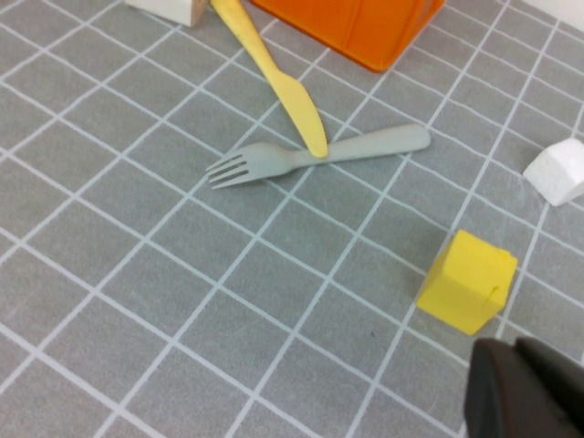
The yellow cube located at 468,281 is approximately 4.3 cm in width.
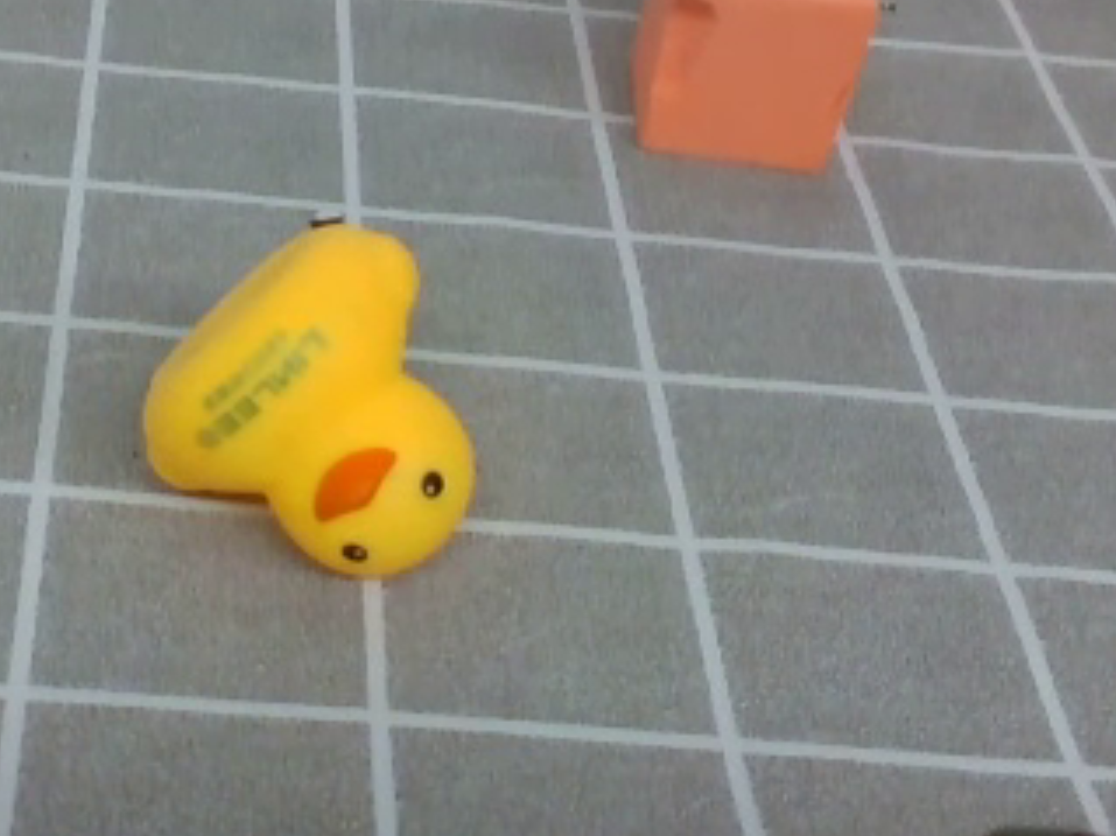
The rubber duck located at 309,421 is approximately 4.5 cm in width.
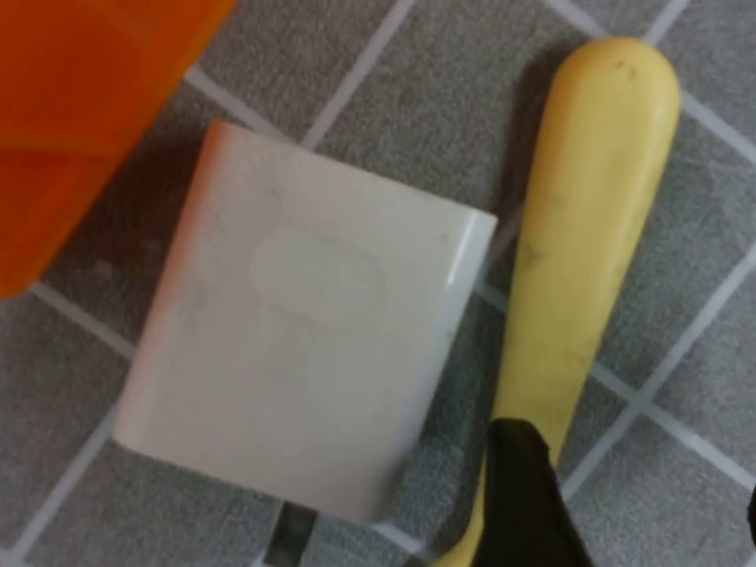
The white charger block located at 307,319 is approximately 4.3 cm in width.
